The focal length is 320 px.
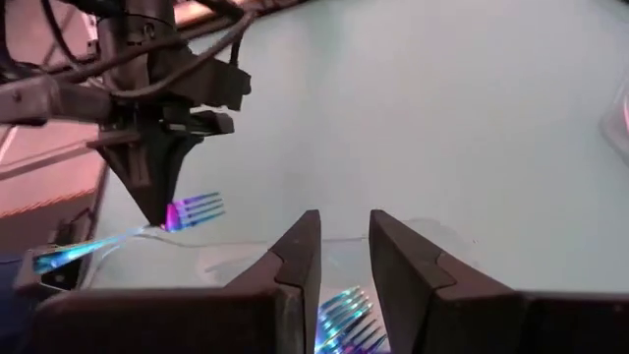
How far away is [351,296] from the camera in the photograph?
273 millimetres

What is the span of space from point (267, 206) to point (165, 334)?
315mm

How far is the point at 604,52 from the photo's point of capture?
367 millimetres

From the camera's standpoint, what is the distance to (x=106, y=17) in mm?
222

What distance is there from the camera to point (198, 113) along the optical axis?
11.57 inches

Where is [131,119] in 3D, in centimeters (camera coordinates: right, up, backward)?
(-12.8, 4.1, -22.4)

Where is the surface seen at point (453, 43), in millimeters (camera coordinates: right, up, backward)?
(193, 183, -434)

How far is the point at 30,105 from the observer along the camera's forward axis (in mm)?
170

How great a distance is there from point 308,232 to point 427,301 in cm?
3.4

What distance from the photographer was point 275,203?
0.350m

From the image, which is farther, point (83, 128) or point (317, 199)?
point (83, 128)

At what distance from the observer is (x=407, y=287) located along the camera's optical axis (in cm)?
7.4

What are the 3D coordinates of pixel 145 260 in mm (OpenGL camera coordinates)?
(-180, -90, -343)

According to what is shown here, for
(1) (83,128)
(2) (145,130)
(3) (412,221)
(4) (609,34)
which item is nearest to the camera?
(2) (145,130)

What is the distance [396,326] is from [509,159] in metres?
0.299

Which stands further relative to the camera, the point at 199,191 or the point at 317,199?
the point at 199,191

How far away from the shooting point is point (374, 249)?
9.7 centimetres

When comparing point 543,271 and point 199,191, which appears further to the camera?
point 199,191

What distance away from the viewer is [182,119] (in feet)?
0.837

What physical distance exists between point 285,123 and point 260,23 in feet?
0.909

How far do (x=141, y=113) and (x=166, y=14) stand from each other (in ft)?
0.257

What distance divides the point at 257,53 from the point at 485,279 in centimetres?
53.1

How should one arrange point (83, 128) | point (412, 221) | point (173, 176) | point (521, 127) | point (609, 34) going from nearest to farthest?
1. point (173, 176)
2. point (412, 221)
3. point (521, 127)
4. point (609, 34)
5. point (83, 128)
